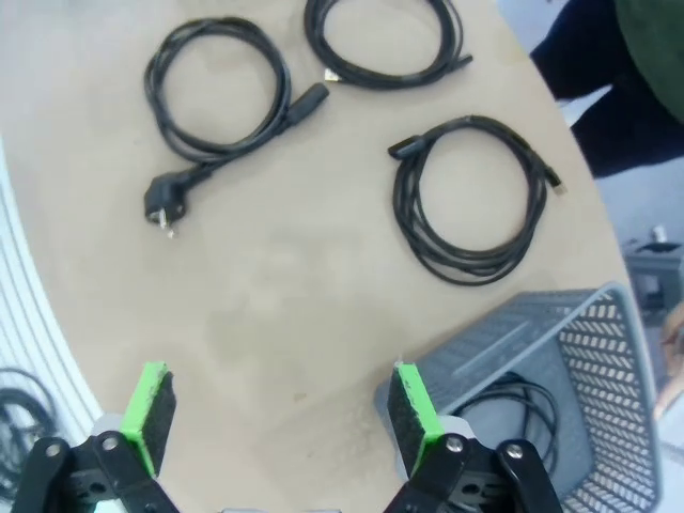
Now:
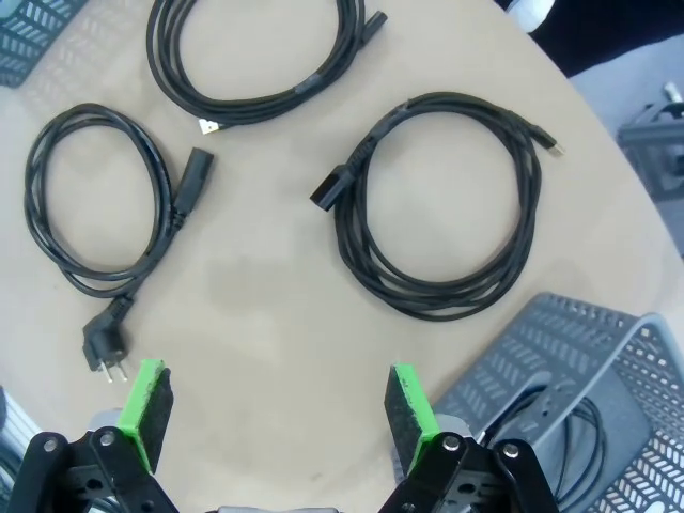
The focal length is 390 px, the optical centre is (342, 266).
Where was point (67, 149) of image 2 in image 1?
[205, 45]
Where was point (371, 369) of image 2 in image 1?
[385, 301]
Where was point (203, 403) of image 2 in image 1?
[230, 284]
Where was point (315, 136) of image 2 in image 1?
[401, 114]
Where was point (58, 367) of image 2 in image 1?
[100, 210]
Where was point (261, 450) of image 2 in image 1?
[262, 348]
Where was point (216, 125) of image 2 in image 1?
[336, 77]
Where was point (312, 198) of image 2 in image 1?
[389, 149]
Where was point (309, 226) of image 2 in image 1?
[376, 173]
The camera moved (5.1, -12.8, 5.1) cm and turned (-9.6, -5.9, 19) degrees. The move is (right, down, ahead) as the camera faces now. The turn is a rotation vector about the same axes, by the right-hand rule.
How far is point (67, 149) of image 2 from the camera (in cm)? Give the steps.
In image 1: (205, 45)
Lens distortion: too large to triangulate
Depth by eye ≈ 25.9 cm
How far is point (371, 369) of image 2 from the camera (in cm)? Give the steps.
In image 1: (385, 301)
Lens distortion: small
With the camera's turn undone = (385, 301) rotated by (9.6, 5.9, -19) degrees = (424, 214)
Shift in y = 214 − 369 = -155 px
Pixels from centre = 214 − 266 = -52 px
Depth = (focal length × move down − pixels from centre × move ahead) / shift = (390 × (-12.8) − (-52) × 5.1) / (-155) = (-4992 − (-265.2)) / (-155) = -4726.8 / (-155) = 30.5 cm
